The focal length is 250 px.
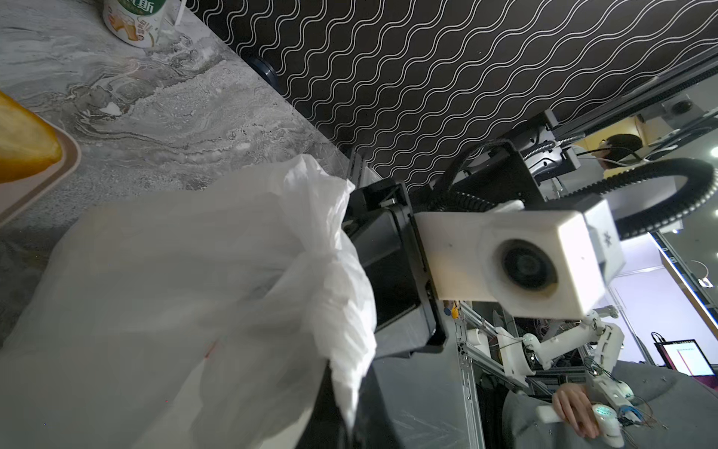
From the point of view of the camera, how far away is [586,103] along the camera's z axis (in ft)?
1.85

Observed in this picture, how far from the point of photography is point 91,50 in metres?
0.35

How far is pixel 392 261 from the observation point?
139 mm

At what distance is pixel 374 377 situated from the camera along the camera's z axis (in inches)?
18.39

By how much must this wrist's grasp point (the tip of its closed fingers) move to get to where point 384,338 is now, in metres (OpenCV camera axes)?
(0.016, 0.006, 0.024)

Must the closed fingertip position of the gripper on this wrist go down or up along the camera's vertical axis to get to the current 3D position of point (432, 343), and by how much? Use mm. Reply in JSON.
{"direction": "down", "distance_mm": 21}

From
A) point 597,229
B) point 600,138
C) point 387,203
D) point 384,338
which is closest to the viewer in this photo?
point 597,229

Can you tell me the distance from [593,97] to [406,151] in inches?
16.54

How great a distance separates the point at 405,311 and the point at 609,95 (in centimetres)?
73.4

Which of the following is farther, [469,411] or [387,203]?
[469,411]

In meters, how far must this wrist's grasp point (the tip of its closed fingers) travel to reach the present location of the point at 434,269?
0.07

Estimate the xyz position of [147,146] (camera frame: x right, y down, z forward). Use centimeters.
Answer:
(-28.8, -8.3, 35.3)

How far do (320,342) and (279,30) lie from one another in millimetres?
645

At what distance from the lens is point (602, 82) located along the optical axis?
53.0 centimetres

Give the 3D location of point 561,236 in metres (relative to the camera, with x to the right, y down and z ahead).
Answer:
(0.071, 0.009, 0.085)

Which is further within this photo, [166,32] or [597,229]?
[166,32]

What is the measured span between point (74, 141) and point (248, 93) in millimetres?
306

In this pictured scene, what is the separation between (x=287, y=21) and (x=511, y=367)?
3.821ft

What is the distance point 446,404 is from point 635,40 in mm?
806

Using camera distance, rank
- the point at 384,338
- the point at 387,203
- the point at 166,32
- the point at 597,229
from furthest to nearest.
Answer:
the point at 166,32 → the point at 387,203 → the point at 384,338 → the point at 597,229

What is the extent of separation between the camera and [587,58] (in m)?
0.50

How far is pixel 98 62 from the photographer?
1.137ft

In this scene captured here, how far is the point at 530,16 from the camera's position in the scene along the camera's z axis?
0.47 metres

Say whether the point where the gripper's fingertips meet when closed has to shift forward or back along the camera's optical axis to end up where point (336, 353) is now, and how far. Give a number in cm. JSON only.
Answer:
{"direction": "back", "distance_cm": 1.8}

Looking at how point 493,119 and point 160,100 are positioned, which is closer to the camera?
point 160,100

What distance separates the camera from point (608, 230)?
8.8 centimetres

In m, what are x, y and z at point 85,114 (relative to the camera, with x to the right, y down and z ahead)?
(-0.336, -0.112, 0.315)
